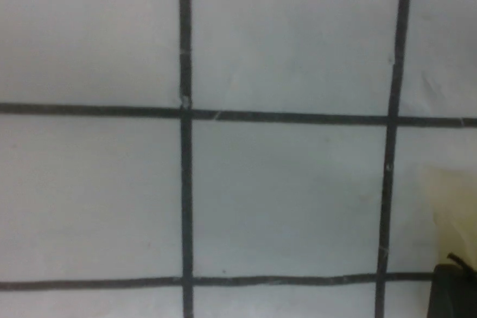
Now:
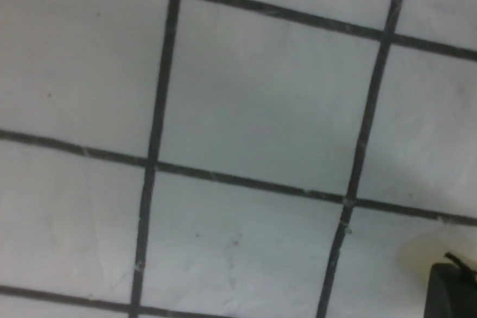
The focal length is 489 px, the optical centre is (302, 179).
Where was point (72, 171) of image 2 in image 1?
out of view
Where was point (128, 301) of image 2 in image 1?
out of view
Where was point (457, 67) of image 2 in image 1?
hidden
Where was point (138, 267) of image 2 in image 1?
out of view
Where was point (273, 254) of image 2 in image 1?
out of view
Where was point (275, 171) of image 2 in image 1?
out of view
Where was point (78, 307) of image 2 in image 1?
out of view
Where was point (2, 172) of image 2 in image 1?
out of view
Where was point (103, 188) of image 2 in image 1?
out of view
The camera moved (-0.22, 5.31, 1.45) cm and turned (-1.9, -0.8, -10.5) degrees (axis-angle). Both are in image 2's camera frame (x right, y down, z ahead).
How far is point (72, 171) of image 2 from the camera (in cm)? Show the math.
Match in image 1: out of view, so can't triangulate
Estimated depth ≈ 11.5 cm
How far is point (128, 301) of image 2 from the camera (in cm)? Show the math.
Match in image 1: out of view, so can't triangulate
Estimated depth ≈ 12.6 cm
